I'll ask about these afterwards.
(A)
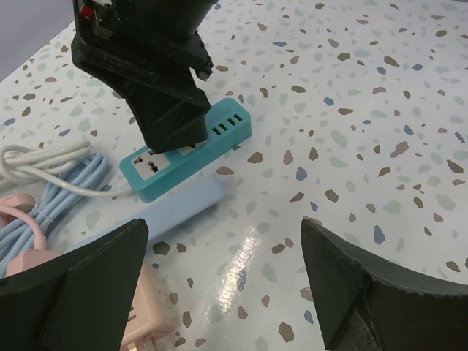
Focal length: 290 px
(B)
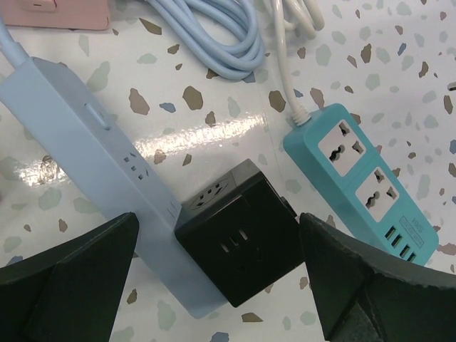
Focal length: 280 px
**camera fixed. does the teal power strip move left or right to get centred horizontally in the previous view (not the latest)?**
right

